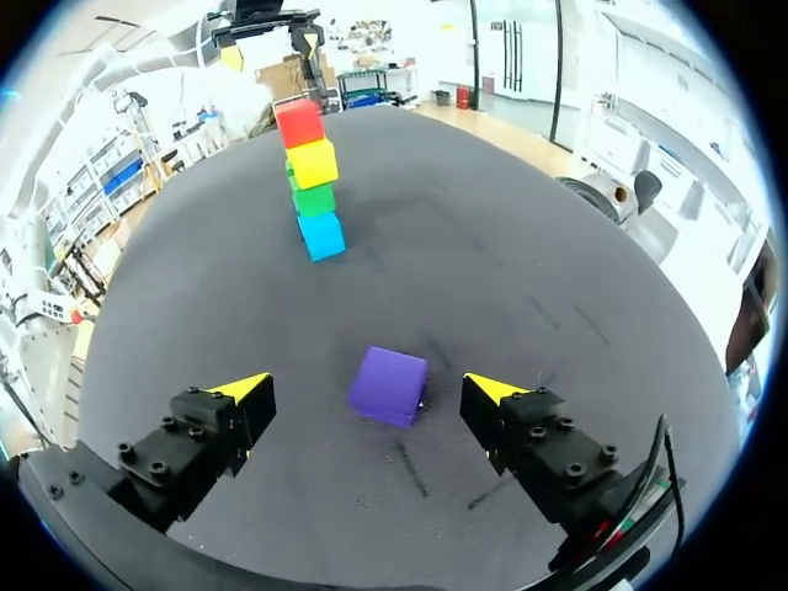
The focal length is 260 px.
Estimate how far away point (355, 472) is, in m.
0.109
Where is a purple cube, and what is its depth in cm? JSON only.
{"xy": [388, 387], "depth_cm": 10.6}
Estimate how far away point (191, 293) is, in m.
0.205
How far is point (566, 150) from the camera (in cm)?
232.3
